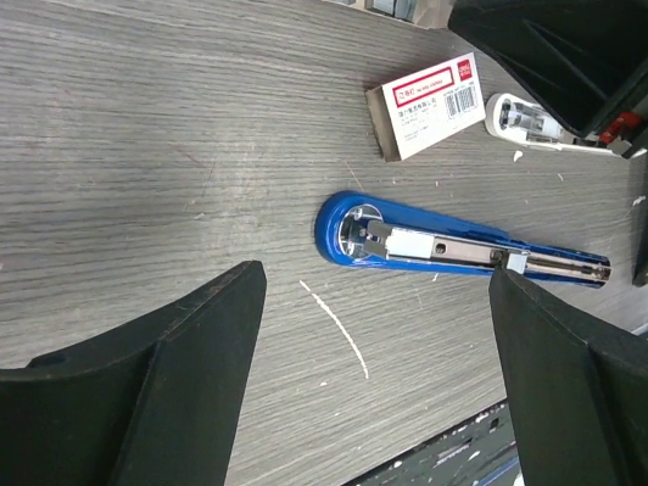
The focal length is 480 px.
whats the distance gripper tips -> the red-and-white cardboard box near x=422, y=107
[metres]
~0.118 metres.
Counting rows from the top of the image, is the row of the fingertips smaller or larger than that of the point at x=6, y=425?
Smaller.
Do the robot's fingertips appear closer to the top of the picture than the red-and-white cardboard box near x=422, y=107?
No.
